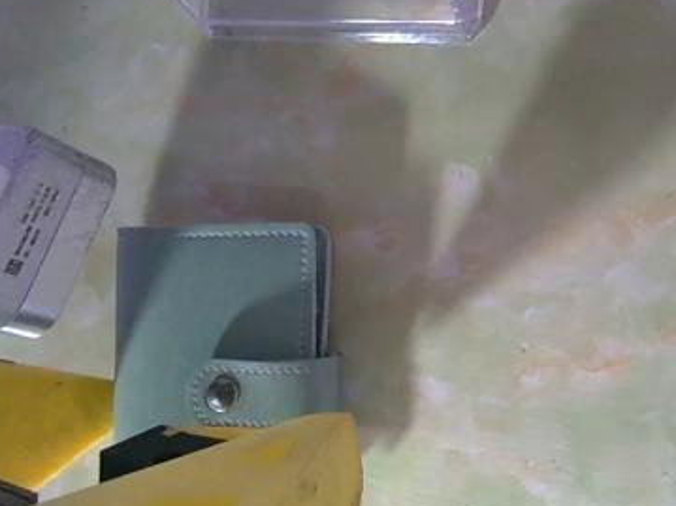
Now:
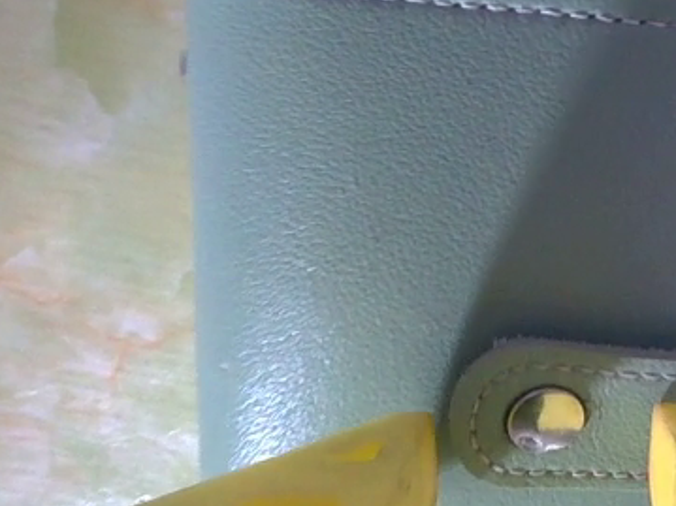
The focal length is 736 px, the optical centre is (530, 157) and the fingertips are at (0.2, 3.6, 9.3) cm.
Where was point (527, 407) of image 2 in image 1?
[213, 390]
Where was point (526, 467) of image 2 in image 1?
[217, 419]
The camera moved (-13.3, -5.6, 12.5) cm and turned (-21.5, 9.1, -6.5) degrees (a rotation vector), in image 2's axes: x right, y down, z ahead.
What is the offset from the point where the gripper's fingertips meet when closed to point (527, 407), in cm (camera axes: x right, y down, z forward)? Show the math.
Match in image 1: (213, 390)
Lens distortion: small
With the camera's turn undone = (213, 390) rotated by (21.5, -9.1, 6.5) degrees = (68, 68)
Shift in x = 68 − 527 = -459 px
Pixels from centre = 68 − 530 = -462 px
Depth = (focal length × move right − pixels from centre × move ahead) / shift = (736 × (-13.3) − (-462) × 12.5) / (-459) = (-9788.8 − (-5775)) / (-459) = -4013.8 / (-459) = 8.7 cm
Right of the camera = (x − centre x) × depth / focal length = (527 − 530) × 8.7 / 736 = 0.0 cm
Down from the camera = (y − centre y) × depth / focal length = (407 − 157) × 8.7 / 736 = 3.0 cm
From the fingertips = (right, down, depth) − fingertips = (0.0, 3.0, 8.7) − (0.2, 3.6, 9.3) = (-0.2, -0.6, -0.6) cm
Between the fingers? yes
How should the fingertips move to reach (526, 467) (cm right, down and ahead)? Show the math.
Match in image 1: (217, 419)
Lens distortion: small
With the camera's turn undone = (217, 419) rotated by (21.5, -9.1, 6.5) degrees = (75, 98)
Shift in x = 75 − 526 = -451 px
Pixels from centre = 75 − 530 = -455 px
Depth = (focal length × move right − pixels from centre × move ahead) / shift = (736 × (-13.3) − (-455) × 12.5) / (-451) = (-9788.8 − (-5687.5)) / (-451) = -4101.3 / (-451) = 9.1 cm
Right of the camera = (x − centre x) × depth / focal length = (526 − 530) × 9.1 / 736 = 0.0 cm
Down from the camera = (y − centre y) × depth / focal length = (467 − 157) × 9.1 / 736 = 3.8 cm
From the fingertips = (right, down, depth) − fingertips = (0.0, 3.8, 9.1) − (0.2, 3.6, 9.3) = (-0.2, 0.2, -0.2) cm
Between the fingers? yes
